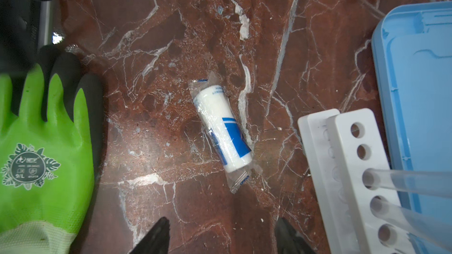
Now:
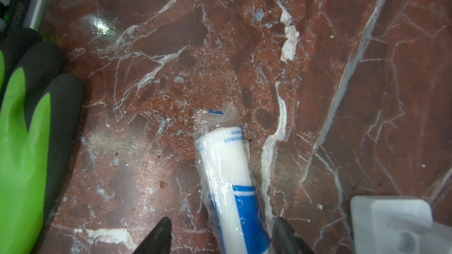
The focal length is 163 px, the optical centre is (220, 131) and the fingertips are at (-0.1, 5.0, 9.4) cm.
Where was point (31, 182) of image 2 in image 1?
[82, 152]
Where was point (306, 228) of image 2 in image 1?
[274, 144]
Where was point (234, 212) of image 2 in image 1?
[225, 133]
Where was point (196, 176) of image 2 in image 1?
[197, 128]
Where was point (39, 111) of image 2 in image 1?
[78, 102]
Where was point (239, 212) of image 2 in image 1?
[229, 133]
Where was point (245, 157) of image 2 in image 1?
[227, 103]
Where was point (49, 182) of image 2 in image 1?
[94, 151]
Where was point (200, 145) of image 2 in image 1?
[197, 101]
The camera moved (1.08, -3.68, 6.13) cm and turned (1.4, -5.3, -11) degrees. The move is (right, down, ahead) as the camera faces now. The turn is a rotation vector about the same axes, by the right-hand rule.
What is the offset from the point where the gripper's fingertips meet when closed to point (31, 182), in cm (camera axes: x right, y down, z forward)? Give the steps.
Same point in image 1: (82, 152)
Lens distortion: small
With the camera's turn undone = (82, 152) rotated by (-1.4, 5.3, 11) degrees = (104, 131)
Shift in x = 104 - 31 = 73 px
Pixels from centre = 104 - 220 = -116 px
Depth = (focal length * move right - pixels from centre * move ahead) / shift = (163 * 1.08 - (-116) * 6.13) / 73 = (176.04 - (-711.08)) / 73 = 887.12 / 73 = 12.2 cm
Right of the camera: about -14.2 cm
Down from the camera: about 3.5 cm
Offset = (right, down, depth) - fingertips = (-14.2, 3.5, 12.2) - (-0.1, 5.0, 9.4) = (-14.1, -1.5, 2.8) cm
Would the fingertips close on that exact spot? no
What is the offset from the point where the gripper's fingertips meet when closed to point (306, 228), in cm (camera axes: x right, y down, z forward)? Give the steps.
Same point in image 1: (274, 144)
Lens distortion: small
With the camera's turn undone = (274, 144) rotated by (-1.4, 5.3, 11) degrees = (287, 160)
Shift in y = 160 - 228 = -68 px
Pixels from centre = 160 - 131 = 29 px
Depth = (focal length * move down - pixels from centre * move ahead) / shift = (163 * (-3.68) - 29 * 6.13) / (-68) = (-599.84 - 177.77) / (-68) = -777.61 / (-68) = 11.4 cm
Right of the camera: about 6.1 cm
Down from the camera: about 6.4 cm
Offset = (right, down, depth) - fingertips = (6.1, 6.4, 11.4) - (-0.1, 5.0, 9.4) = (6.2, 1.4, 2.0) cm
Would the fingertips close on that exact spot? no
